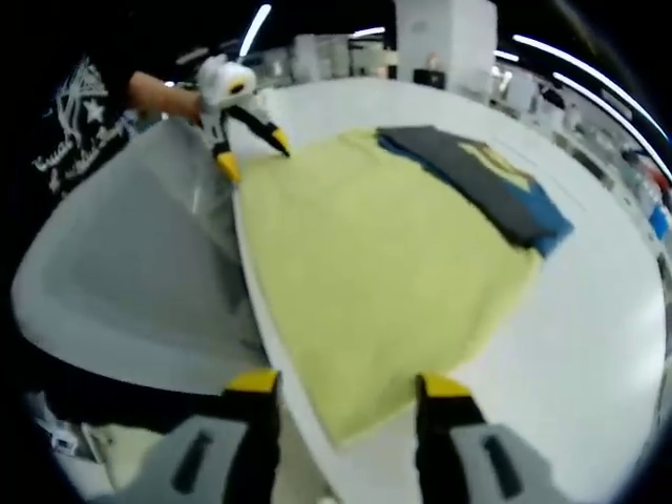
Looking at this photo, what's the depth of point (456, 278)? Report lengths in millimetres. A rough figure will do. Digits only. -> 155
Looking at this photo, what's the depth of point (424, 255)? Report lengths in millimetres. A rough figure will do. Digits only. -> 170
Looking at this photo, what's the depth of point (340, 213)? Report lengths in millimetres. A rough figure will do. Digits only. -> 205
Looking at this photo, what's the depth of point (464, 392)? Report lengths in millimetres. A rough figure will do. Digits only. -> 83
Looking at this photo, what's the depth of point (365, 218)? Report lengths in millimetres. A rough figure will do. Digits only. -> 199
